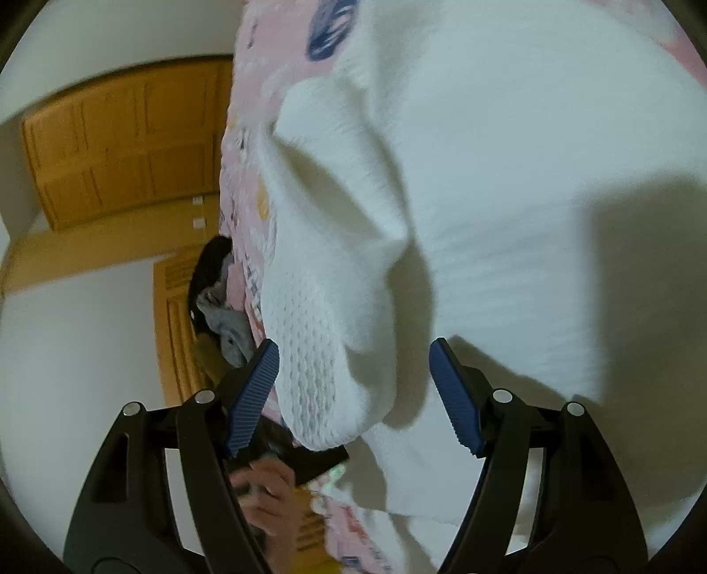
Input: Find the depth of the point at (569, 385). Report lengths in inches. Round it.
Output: Around 3 in.
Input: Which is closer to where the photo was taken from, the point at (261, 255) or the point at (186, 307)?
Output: The point at (261, 255).
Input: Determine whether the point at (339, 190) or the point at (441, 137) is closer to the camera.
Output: The point at (441, 137).
